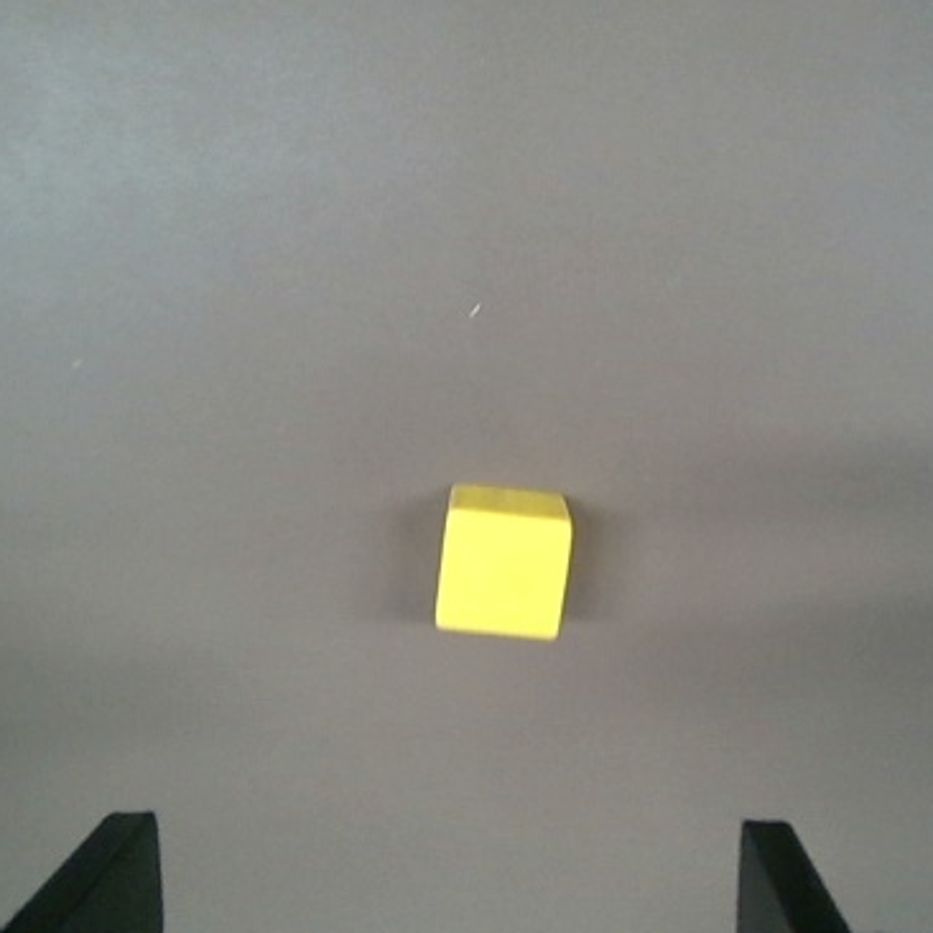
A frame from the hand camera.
Determine the physical width of the yellow block seen at (506, 559).
(A) 5 centimetres
(B) 10 centimetres
A
How far does the camera sit from the yellow block seen at (506, 559)?
(A) 39 centimetres
(B) 255 centimetres
(C) 73 centimetres
(D) 137 centimetres
A
